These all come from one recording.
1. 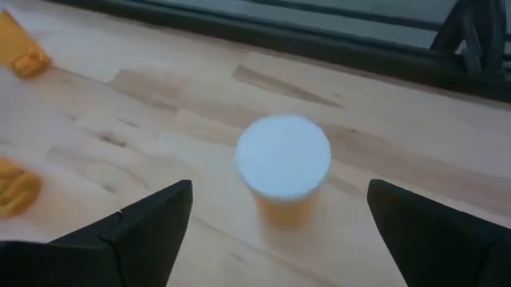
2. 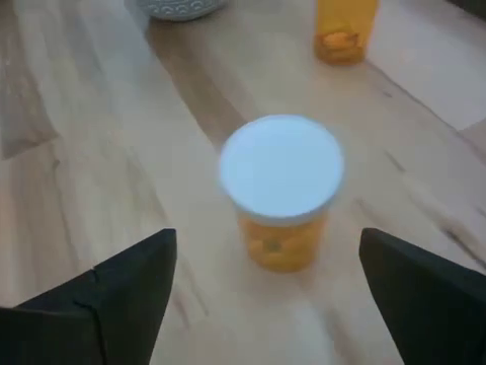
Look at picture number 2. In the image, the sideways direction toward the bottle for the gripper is right.
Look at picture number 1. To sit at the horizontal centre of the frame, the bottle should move right.
